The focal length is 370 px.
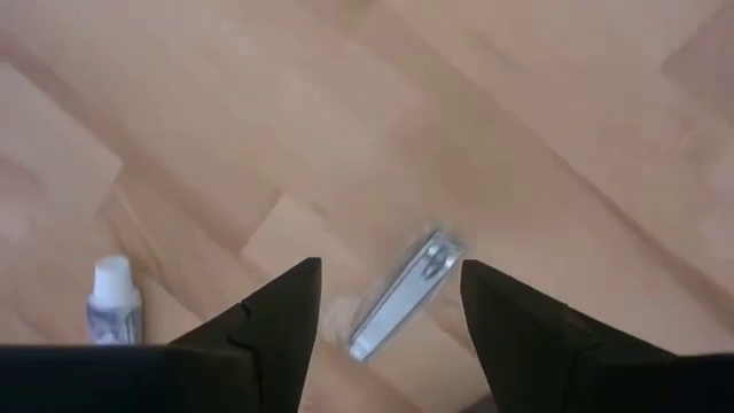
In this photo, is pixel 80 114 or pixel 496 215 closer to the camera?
pixel 496 215

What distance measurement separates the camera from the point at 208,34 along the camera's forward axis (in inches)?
6.90

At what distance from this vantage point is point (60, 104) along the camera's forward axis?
0.659 ft

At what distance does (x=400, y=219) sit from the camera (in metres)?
0.17

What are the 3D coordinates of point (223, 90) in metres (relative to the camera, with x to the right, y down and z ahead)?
(-0.068, -0.057, 0.179)

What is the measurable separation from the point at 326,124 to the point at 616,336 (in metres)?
0.14

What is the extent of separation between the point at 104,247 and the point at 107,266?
22 mm

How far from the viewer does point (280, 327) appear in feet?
0.23

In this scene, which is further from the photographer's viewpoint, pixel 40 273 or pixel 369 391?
pixel 40 273

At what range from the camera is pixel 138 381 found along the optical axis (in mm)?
35

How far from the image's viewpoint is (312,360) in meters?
0.20

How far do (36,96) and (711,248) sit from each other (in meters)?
0.33

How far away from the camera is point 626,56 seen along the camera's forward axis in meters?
0.14

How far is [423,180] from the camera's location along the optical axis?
168mm

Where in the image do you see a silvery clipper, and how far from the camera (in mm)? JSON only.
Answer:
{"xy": [404, 291], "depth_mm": 174}

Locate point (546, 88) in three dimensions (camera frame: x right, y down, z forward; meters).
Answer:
(0.074, -0.048, 0.150)

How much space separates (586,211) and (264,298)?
5.52 inches

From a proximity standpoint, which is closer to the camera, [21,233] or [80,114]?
[80,114]
